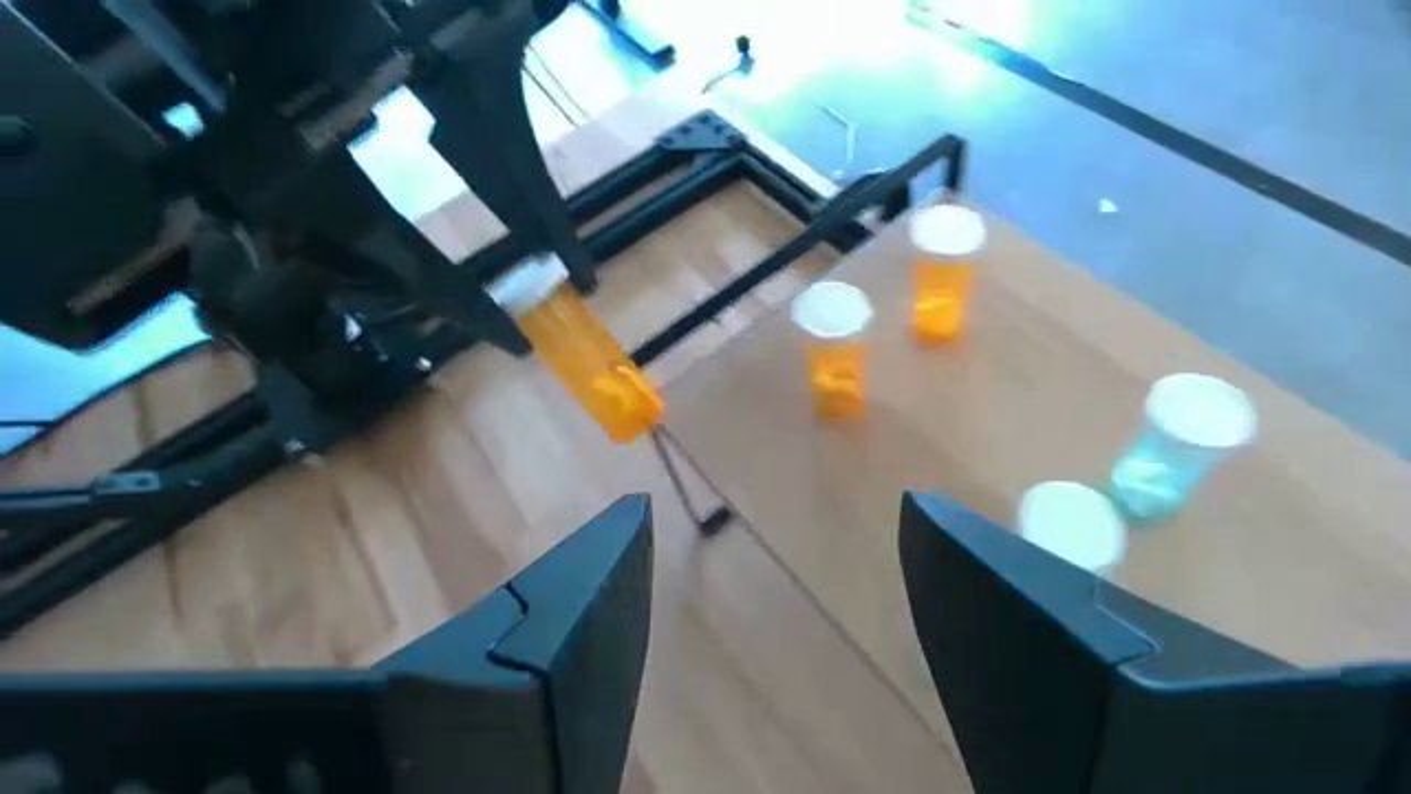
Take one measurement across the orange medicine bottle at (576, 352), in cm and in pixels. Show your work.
Physical span ≈ 2.3 cm
Edge pixels: (552, 371), (608, 328)
Span in the image = √((608 − 552)² + (371 − 328)²) = 71 px
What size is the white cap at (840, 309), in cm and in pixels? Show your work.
Physical span ≈ 2.9 cm
Edge pixels: (792, 309), (871, 309)
Span in the image = 871 − 792 = 79 px
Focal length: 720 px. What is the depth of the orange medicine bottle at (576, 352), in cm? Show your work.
Depth = focal length × physical span ÷ span in the image = 720 × 2.3 ÷ 71 = 23.3 cm
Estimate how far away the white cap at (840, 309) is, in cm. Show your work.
Depth = focal length × physical span ÷ span in the image = 720 × 2.9 ÷ 79 = 26.4 cm
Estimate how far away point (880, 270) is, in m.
0.346
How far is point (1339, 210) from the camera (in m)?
1.471
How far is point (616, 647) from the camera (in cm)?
8.0
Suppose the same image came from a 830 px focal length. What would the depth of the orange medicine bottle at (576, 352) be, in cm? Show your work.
Depth = focal length × physical span ÷ span in the image = 830 × 2.3 ÷ 71 = 26.9 cm
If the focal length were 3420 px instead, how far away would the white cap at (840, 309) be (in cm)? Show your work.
Depth = focal length × physical span ÷ span in the image = 3420 × 2.9 ÷ 79 = 125.5 cm
